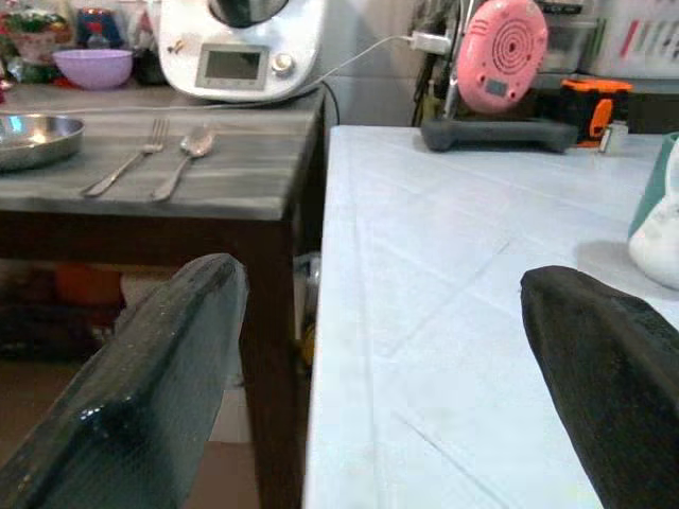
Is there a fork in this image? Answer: Yes
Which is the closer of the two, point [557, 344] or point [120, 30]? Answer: Point [557, 344]
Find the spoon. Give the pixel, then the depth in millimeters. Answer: [197, 144], 527 mm
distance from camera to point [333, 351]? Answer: 243 mm
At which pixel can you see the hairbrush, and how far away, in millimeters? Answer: I can't see the hairbrush here.
